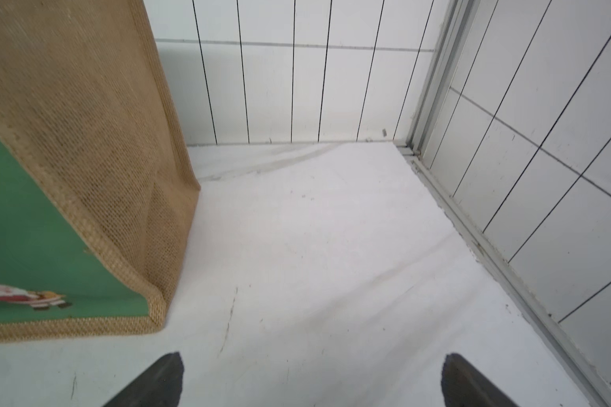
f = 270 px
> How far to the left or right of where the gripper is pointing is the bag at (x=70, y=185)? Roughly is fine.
5 inches to the left
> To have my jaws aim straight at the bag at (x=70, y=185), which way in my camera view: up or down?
up
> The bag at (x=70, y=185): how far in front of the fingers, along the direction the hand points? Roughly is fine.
~3 inches
